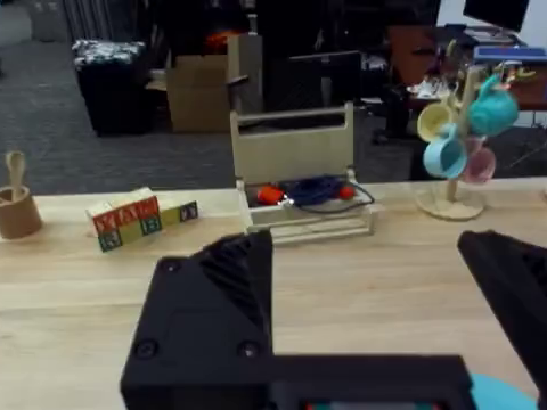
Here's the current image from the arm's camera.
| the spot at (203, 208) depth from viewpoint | 0.671m |
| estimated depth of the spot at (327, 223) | 0.608m |
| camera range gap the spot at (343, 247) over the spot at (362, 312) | 0.101m |
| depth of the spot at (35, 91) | 4.344m |
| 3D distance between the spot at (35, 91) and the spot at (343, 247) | 4.735m |
